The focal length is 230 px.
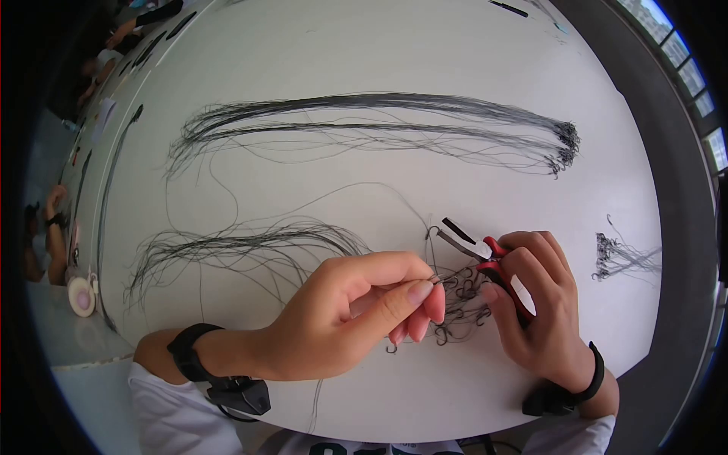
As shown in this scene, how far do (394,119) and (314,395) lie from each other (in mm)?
278

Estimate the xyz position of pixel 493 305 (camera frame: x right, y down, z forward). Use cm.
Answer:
(7.8, 5.1, 13.9)

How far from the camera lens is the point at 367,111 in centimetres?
21.2

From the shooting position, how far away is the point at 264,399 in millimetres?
145

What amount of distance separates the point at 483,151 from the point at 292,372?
23.8cm

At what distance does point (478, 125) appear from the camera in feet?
0.689

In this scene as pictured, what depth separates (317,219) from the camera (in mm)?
195

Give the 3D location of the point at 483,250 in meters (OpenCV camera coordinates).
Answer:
(0.073, 0.014, 0.152)

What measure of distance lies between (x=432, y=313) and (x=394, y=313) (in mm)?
22

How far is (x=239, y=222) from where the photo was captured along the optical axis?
195 mm

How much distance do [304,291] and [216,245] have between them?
0.151 m

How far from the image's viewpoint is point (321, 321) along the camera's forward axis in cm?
10.2

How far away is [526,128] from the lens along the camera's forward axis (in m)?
0.210

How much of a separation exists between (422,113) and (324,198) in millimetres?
128

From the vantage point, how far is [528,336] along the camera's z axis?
12.7 cm

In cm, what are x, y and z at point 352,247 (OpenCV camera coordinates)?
(-2.3, 1.4, 19.1)

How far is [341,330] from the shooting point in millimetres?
102

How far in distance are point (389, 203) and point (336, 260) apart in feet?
0.307
